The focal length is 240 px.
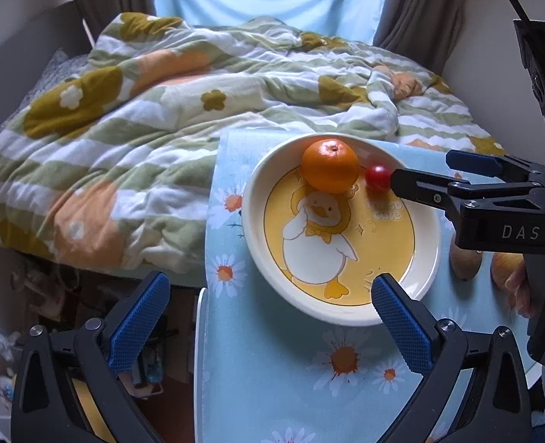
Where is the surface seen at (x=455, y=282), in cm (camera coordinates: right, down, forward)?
(21.3, 7.7, 21.5)

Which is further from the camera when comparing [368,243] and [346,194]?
[346,194]

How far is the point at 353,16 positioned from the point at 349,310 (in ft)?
5.108

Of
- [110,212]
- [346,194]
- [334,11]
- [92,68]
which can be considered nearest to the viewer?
[346,194]

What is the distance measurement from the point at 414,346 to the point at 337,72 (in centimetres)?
90.4

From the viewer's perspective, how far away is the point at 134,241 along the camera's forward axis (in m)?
0.422

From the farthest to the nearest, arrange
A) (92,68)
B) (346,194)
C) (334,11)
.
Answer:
(334,11) → (92,68) → (346,194)

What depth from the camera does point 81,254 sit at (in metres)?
0.403

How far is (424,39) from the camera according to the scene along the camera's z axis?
35.00 inches

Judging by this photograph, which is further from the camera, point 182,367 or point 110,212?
point 182,367

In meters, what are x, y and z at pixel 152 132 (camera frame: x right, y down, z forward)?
(-0.304, -0.220, 0.524)

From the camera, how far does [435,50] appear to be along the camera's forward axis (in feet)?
2.987

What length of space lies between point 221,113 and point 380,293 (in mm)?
586

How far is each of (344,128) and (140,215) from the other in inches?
19.17

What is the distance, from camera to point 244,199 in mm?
202

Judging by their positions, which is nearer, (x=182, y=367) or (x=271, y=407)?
(x=271, y=407)

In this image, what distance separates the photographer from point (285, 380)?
168mm

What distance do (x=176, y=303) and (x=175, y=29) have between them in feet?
2.969

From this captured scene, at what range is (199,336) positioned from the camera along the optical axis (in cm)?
16.4

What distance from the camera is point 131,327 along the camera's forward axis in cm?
7.2

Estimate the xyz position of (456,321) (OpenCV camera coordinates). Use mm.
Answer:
(206, 117, 194)

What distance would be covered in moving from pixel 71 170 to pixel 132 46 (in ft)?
1.706

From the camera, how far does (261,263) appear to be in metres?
0.178
